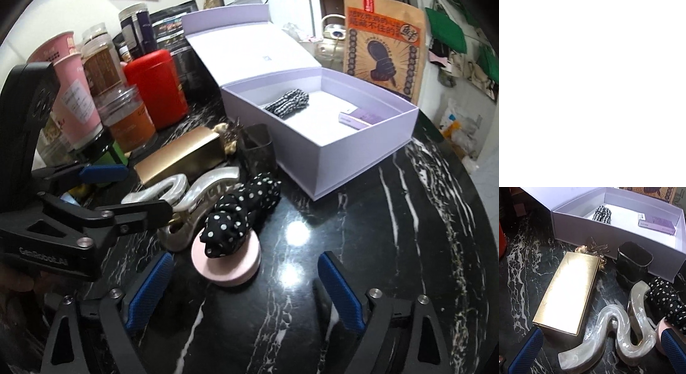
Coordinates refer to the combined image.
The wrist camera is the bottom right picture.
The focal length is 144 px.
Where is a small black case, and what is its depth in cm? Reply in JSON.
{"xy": [633, 264], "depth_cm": 17.1}
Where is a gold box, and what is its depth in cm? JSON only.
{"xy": [568, 292], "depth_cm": 14.1}
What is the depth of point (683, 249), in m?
0.190
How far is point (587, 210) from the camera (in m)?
0.308
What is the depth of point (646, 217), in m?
0.299
